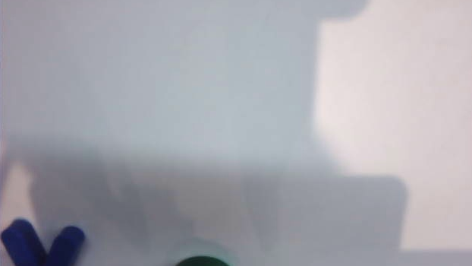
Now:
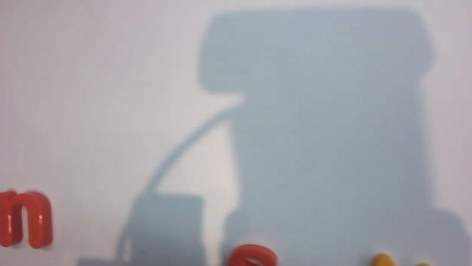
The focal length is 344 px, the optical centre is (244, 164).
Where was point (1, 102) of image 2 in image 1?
out of view
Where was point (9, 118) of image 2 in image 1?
out of view
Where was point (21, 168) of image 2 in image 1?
out of view
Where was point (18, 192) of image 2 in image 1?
out of view
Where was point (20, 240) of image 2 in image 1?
out of view
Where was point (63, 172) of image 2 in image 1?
out of view
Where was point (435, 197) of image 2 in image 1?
out of view
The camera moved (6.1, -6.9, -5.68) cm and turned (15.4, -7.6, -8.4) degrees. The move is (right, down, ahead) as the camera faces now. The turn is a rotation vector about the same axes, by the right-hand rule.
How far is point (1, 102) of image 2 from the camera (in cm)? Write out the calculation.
Same point in image 1: out of view, so can't triangulate
Depth ≈ 14.8 cm
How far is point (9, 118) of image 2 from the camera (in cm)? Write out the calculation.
Same point in image 1: out of view, so can't triangulate
Depth ≈ 14.9 cm
